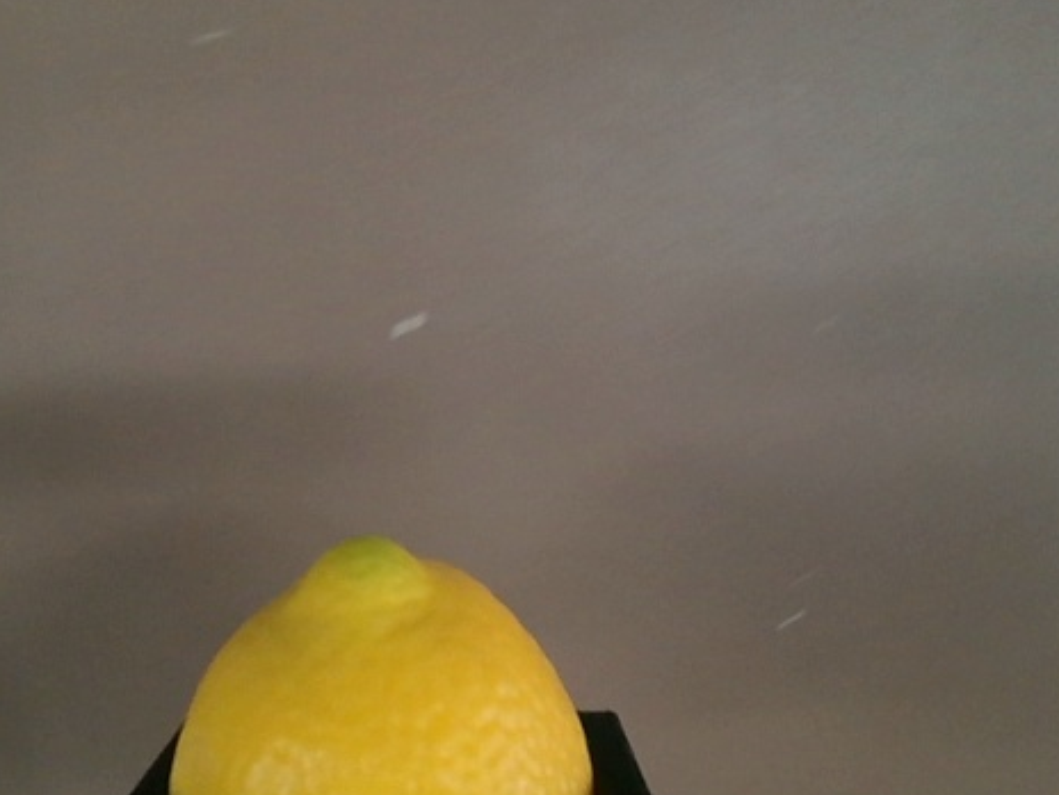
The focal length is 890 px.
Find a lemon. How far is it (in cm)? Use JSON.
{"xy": [380, 777], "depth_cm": 11.3}
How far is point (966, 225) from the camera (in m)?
0.276
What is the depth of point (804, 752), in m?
0.298
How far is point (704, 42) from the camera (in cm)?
26.3
